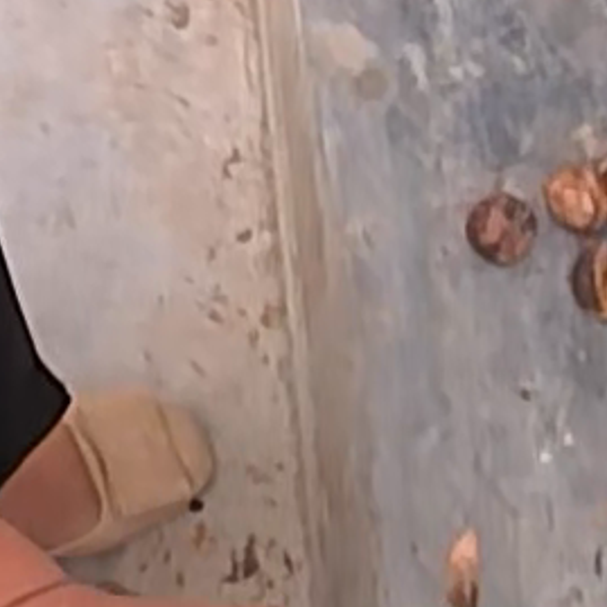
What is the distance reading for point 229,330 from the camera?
859 mm

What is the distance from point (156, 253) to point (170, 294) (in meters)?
0.028

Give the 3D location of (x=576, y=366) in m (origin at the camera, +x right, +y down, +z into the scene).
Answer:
(0.125, 0.028, 0.669)

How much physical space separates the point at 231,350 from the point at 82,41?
0.763 ft

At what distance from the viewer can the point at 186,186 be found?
0.888 meters

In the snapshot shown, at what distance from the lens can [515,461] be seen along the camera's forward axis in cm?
64.6

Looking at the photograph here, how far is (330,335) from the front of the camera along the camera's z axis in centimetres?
67.1

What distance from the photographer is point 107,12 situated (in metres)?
0.924

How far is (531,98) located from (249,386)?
0.817 ft

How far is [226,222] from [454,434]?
0.284m

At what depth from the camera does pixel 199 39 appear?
36.36 inches

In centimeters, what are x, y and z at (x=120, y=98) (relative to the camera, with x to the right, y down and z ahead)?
(-11.8, -13.2, 90.2)

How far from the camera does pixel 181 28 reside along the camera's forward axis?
3.035ft

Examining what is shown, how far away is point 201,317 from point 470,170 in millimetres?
227

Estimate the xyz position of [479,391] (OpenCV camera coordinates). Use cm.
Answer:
(7.9, 3.9, 65.5)

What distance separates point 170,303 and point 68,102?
0.496 feet

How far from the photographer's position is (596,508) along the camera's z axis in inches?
25.21

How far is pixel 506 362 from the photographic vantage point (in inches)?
26.13
